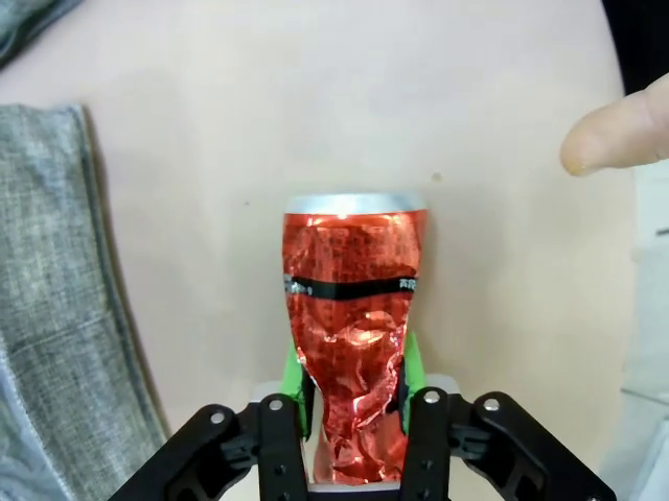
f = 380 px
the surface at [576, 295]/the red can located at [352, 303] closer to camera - the red can located at [352, 303]
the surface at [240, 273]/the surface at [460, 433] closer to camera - the surface at [460, 433]
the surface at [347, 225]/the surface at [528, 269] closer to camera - the surface at [347, 225]
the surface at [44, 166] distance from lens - 14.8 cm
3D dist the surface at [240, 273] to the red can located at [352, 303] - 8.0 cm
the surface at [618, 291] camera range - 13.8 cm
